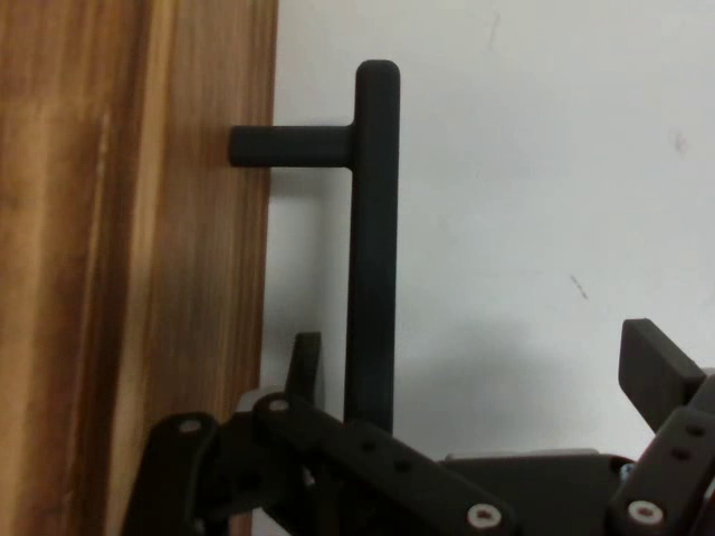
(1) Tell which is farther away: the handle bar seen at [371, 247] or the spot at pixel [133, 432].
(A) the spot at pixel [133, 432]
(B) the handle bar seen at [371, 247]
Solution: B
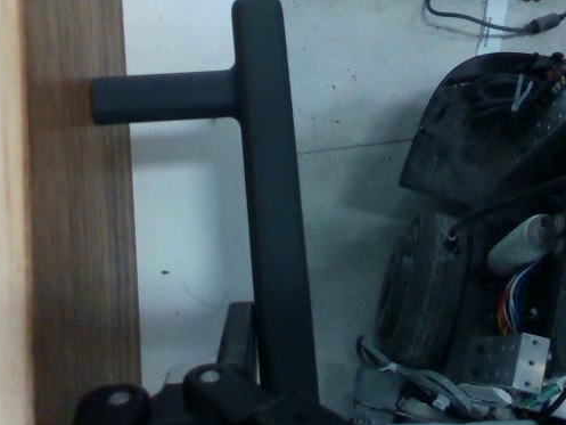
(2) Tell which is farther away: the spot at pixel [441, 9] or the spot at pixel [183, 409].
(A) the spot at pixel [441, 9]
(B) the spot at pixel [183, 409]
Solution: A
